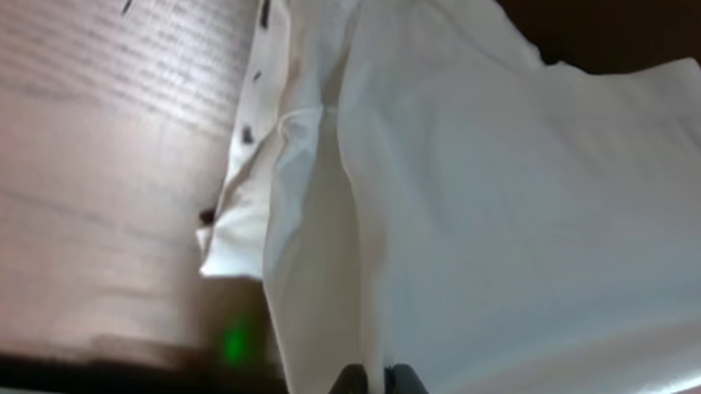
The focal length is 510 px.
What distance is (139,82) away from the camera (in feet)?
0.73

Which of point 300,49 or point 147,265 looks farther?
point 147,265

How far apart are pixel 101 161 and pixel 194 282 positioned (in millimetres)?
92

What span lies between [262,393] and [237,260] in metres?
0.15

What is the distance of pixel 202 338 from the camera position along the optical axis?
0.34 meters

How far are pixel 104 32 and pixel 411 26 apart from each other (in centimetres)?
12.1

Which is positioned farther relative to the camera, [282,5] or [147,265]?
[147,265]

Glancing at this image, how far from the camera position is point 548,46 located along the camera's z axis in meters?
0.23

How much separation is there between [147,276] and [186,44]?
0.14 meters

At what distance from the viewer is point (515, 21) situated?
0.22 metres

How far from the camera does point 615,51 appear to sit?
9.28 inches

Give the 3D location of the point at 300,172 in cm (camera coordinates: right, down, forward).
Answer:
(-2.0, -1.0, 21.2)

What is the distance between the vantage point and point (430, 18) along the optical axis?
20.9cm

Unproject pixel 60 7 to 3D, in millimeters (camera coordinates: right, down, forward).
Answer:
(-109, -71, 199)

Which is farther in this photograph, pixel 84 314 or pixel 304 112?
pixel 84 314

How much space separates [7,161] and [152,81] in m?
0.08

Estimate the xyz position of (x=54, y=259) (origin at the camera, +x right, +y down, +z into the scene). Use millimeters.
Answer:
(-157, 33, 279)

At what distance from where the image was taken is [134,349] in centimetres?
33.7

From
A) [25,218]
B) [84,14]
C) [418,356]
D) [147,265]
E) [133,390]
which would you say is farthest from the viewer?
[133,390]

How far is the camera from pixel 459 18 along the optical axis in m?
0.21

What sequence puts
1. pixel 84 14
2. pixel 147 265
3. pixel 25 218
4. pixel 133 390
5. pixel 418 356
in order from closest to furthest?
pixel 84 14 < pixel 418 356 < pixel 25 218 < pixel 147 265 < pixel 133 390

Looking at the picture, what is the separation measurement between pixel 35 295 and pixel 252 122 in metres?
0.17

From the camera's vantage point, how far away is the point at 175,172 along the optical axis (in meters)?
0.25
